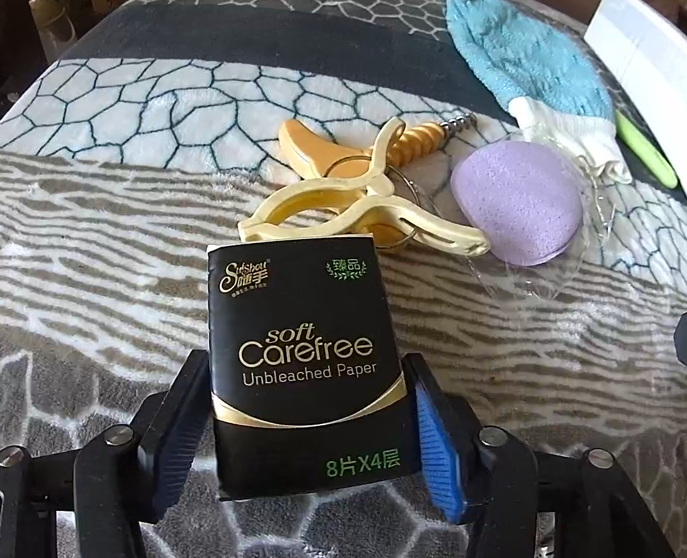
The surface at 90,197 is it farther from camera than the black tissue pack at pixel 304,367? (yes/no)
Yes
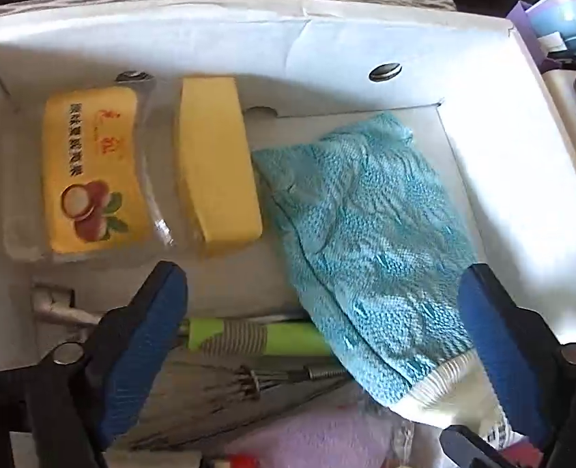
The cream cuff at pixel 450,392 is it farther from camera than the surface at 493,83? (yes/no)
No
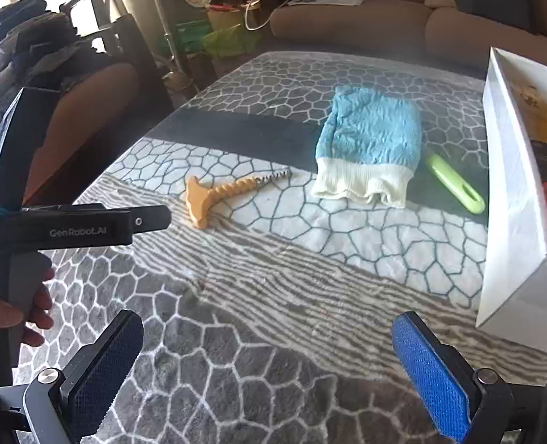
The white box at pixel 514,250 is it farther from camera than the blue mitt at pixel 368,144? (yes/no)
No
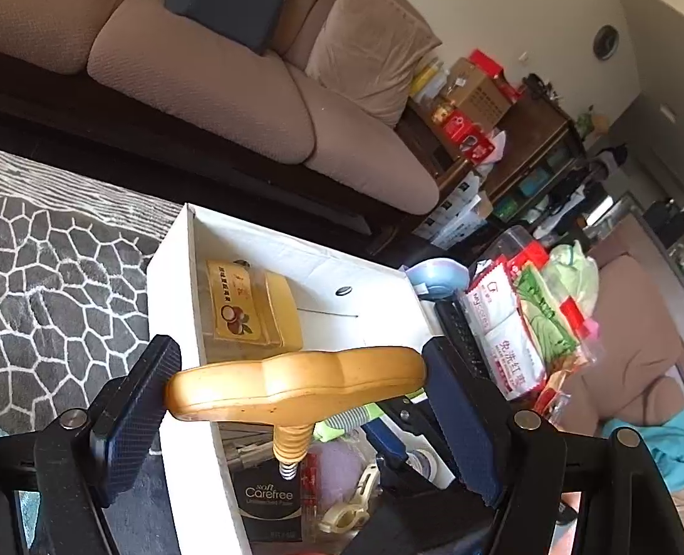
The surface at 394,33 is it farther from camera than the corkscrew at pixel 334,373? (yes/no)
Yes
